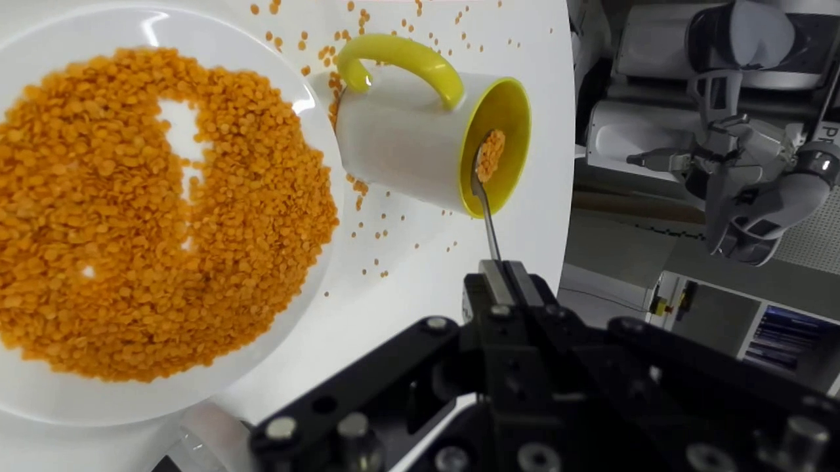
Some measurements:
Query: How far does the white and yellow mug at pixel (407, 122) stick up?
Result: 0.096 m
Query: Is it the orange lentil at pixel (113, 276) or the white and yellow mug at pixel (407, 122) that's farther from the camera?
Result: the white and yellow mug
